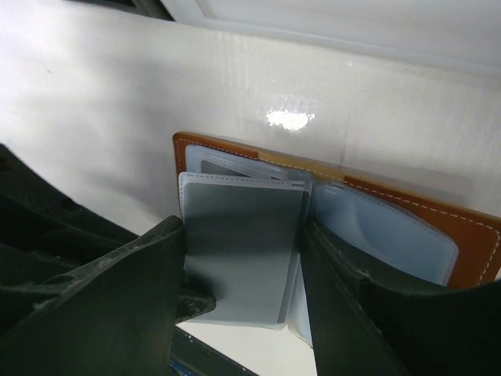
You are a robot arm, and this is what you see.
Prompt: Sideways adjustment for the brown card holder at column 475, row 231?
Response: Right by 8.9 centimeters

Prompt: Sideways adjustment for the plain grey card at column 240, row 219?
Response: Left by 0.1 centimeters

